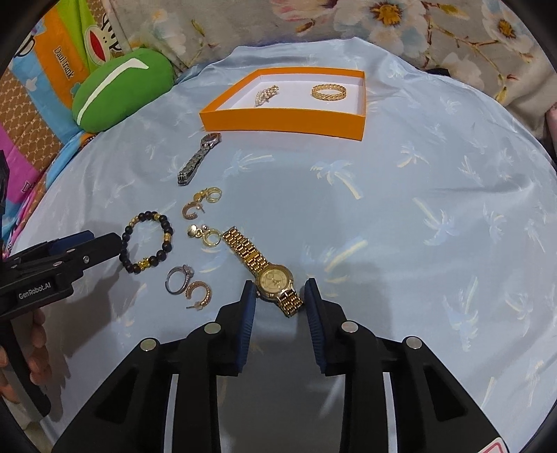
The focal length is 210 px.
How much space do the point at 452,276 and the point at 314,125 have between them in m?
0.197

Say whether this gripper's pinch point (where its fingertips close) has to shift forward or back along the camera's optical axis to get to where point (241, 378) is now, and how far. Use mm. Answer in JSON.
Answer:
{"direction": "back", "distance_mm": 29}

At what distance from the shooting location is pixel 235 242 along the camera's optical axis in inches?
5.85

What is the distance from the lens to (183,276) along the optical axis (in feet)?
0.464

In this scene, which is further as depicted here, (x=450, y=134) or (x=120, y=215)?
(x=450, y=134)

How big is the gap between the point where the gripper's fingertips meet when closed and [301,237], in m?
0.042

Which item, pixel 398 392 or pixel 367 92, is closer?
pixel 398 392

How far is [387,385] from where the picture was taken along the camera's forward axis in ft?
0.280

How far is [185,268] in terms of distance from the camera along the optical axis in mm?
138

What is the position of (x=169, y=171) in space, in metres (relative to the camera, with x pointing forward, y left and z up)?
(0.219, 0.128, 0.073)

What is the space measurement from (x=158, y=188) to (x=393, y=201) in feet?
0.754

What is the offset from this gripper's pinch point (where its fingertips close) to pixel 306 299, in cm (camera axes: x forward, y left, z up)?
(-1.9, -1.3, 0.2)

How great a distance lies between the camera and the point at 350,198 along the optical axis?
0.164 metres

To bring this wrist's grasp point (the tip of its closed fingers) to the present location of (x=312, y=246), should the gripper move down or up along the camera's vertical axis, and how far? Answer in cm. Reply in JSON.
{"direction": "up", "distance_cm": 2.8}

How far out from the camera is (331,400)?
88 mm

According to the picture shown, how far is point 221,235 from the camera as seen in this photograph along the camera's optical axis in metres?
0.157

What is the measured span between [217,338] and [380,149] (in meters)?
0.222

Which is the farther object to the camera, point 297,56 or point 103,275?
point 297,56

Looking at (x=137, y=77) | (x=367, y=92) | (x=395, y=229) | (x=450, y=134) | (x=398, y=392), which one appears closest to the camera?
(x=398, y=392)

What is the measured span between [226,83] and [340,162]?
381 mm

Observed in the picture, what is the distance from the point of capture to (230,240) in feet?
0.493

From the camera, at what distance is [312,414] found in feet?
0.278

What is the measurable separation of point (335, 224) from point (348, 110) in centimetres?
19.8

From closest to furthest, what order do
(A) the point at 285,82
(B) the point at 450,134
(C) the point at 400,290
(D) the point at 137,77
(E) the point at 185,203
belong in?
(C) the point at 400,290
(E) the point at 185,203
(B) the point at 450,134
(A) the point at 285,82
(D) the point at 137,77

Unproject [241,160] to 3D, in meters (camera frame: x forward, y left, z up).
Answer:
(0.209, 0.039, 0.076)

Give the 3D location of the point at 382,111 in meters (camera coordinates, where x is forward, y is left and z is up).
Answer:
(0.242, -0.144, 0.172)

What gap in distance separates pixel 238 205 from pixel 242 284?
0.224 ft
